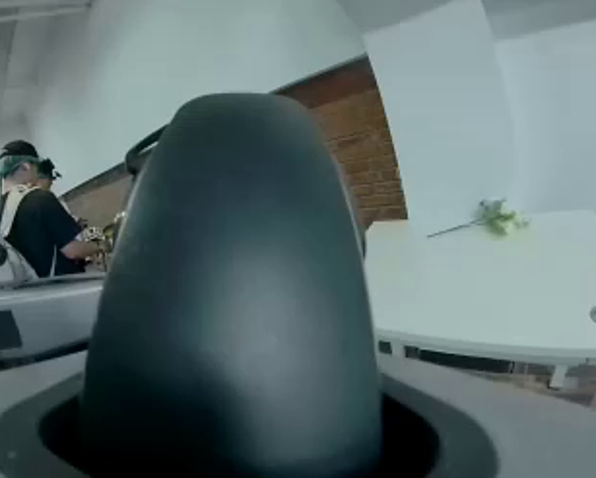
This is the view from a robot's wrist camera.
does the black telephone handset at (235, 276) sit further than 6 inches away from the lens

no

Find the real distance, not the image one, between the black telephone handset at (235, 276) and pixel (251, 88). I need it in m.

1.373 meters

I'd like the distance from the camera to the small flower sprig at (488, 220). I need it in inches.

35.1 inches

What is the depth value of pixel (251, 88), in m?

1.237 meters

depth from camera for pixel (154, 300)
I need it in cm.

6.5 centimeters

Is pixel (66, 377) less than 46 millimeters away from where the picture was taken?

no

